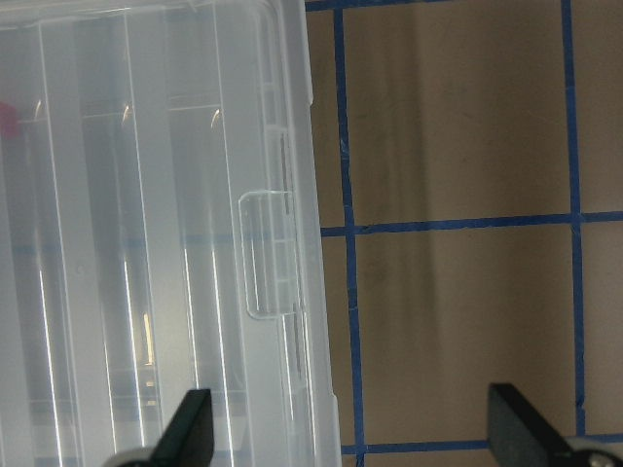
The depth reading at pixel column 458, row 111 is 46.9 cm.
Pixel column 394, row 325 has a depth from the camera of 48.4 cm.
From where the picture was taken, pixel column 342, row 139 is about 47.5 cm away.
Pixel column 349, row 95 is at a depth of 47.2 cm.
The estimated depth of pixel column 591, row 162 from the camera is 46.6 cm.
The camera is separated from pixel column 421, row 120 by 47.1 cm.
